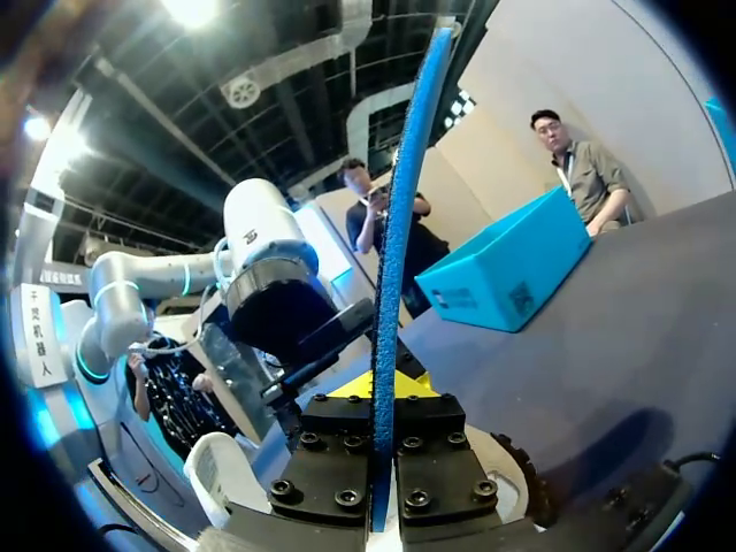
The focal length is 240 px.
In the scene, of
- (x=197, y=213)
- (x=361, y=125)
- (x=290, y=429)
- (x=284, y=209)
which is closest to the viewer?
(x=290, y=429)

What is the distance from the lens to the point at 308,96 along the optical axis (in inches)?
123.74

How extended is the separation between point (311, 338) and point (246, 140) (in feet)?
15.32

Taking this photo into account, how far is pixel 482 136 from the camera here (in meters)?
1.89

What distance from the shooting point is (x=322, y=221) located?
1.92 meters

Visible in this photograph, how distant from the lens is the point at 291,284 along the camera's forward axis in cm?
14.7

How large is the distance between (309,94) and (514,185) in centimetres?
365.6

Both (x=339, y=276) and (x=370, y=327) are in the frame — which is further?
(x=339, y=276)

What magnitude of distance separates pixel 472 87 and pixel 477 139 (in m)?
0.72

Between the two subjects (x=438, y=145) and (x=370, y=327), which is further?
(x=438, y=145)

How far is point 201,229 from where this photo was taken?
4263mm

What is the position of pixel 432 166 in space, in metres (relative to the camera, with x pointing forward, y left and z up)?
(2.334, -0.514, 1.242)

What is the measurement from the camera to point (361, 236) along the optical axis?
155.7 cm

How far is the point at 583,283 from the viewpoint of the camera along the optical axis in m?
0.30

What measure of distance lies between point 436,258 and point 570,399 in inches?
55.51

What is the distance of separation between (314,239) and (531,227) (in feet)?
5.76

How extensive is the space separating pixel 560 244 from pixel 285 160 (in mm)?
5235

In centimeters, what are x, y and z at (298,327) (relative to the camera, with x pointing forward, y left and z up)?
(17.5, 6.6, -3.4)

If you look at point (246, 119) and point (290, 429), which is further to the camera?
point (246, 119)

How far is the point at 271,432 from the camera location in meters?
0.57

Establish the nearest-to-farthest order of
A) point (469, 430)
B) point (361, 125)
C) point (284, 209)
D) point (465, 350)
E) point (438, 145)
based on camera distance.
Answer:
1. point (469, 430)
2. point (284, 209)
3. point (465, 350)
4. point (438, 145)
5. point (361, 125)

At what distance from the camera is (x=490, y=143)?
186.8 centimetres

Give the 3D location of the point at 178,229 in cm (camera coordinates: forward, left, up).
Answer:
(368.2, 438.1, 114.0)
